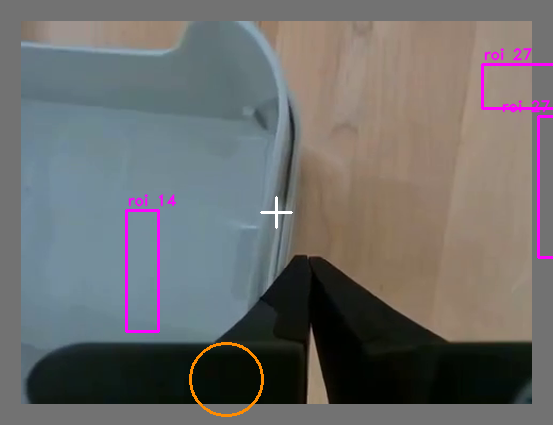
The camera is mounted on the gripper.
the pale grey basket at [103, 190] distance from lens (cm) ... 17.0
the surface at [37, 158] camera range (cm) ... 17.3
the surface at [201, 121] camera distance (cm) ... 16.6
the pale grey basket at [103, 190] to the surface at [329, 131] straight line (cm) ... 11.4
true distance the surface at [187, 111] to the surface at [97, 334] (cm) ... 11.8
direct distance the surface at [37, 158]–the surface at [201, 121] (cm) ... 8.7
